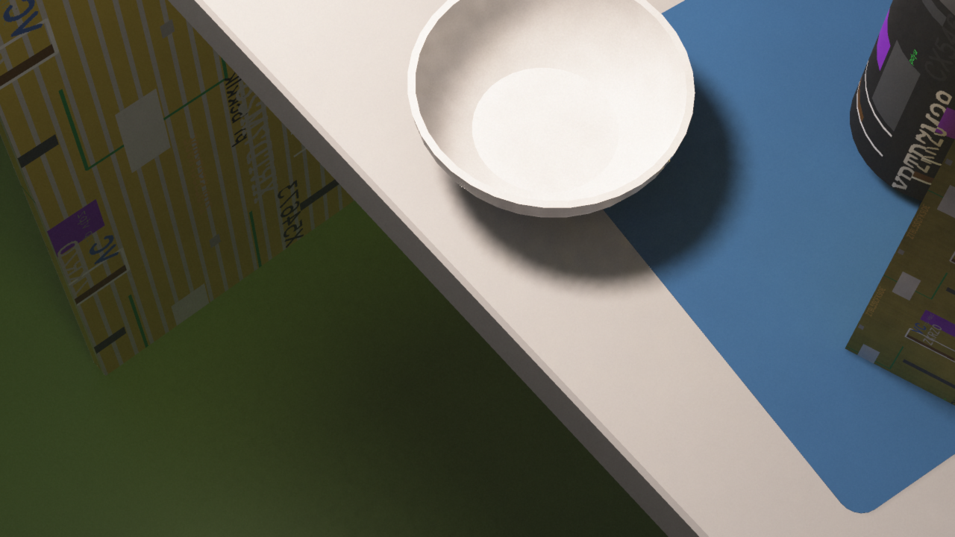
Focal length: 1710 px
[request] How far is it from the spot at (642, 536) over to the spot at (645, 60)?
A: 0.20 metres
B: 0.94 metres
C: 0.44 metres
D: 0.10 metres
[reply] B: 0.94 metres
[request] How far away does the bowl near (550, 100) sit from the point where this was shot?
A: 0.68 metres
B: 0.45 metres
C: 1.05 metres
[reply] A: 0.68 metres
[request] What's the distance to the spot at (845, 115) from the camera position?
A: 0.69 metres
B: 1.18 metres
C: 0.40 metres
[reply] A: 0.69 metres
